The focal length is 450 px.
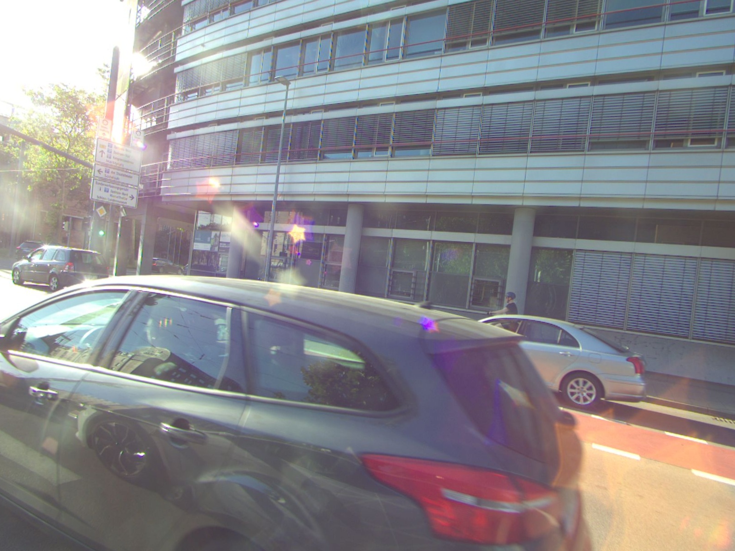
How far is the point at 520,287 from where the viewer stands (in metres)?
14.0

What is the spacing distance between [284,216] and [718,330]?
15.1m

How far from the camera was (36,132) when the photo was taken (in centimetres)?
3612

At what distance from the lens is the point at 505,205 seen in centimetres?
1400

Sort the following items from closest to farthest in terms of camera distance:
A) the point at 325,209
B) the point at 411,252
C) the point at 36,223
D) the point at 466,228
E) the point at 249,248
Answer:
the point at 466,228
the point at 411,252
the point at 325,209
the point at 249,248
the point at 36,223

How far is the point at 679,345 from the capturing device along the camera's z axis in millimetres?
12676

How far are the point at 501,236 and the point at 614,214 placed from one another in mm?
3155

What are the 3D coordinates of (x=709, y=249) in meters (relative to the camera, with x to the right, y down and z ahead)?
(9.08, -0.67, 12.64)

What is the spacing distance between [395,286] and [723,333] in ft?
31.2

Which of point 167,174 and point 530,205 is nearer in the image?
point 530,205

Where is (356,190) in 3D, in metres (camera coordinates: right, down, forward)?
(-0.42, -2.90, 16.24)

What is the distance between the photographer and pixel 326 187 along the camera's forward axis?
16876mm

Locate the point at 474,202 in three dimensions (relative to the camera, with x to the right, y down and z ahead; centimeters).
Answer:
(331, -219, 1439)

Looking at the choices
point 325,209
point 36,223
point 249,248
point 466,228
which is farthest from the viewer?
point 36,223

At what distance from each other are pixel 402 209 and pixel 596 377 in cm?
991

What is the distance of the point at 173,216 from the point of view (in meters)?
27.5

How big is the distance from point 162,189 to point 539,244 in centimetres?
1777

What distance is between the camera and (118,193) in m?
21.8

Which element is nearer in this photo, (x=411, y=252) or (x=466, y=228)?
(x=466, y=228)

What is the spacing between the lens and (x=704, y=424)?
845cm

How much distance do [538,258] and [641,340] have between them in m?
3.61

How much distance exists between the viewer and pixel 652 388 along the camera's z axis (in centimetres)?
779

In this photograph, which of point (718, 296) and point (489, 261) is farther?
point (489, 261)
